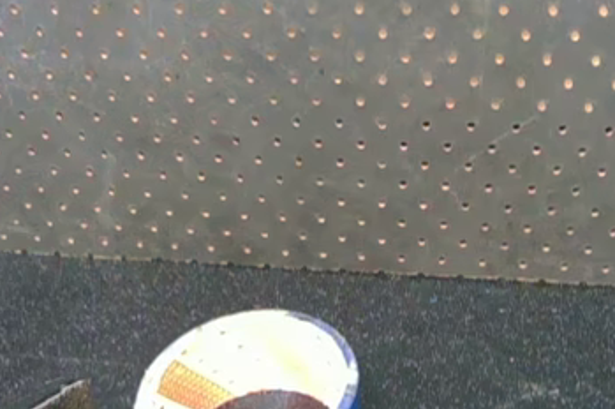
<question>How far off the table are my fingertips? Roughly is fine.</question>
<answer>16 centimeters</answer>
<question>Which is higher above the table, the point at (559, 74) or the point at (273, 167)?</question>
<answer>The point at (559, 74)</answer>
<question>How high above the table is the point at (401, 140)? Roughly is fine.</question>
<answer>9 centimeters</answer>
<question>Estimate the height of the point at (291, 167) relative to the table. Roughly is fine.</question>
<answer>7 centimeters</answer>
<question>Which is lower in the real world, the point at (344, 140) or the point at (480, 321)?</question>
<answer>The point at (480, 321)</answer>
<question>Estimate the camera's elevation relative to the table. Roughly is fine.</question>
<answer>23 centimeters</answer>
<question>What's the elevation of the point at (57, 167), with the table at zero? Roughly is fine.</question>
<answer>7 centimeters</answer>
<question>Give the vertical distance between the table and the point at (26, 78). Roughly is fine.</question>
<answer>12 centimeters</answer>
